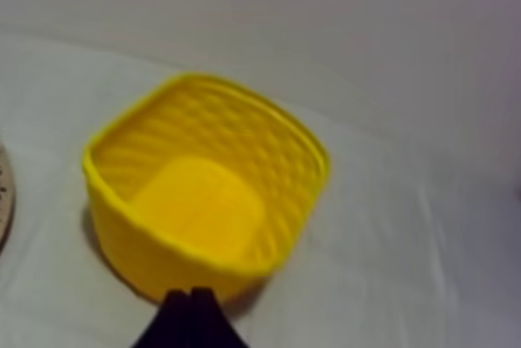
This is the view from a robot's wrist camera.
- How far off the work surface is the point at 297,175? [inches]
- Its height is 2.4 inches.
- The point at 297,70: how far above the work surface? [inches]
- Its height is 2.1 inches.
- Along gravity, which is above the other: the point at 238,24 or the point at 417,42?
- It's the point at 417,42.
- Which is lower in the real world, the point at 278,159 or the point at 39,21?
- The point at 39,21 is lower.
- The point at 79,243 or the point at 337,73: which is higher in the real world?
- The point at 337,73 is higher.
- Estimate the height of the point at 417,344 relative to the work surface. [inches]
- It's 0.0 inches up.
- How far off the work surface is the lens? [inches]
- It's 14.3 inches up.
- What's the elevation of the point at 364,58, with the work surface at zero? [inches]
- It's 4.3 inches up.
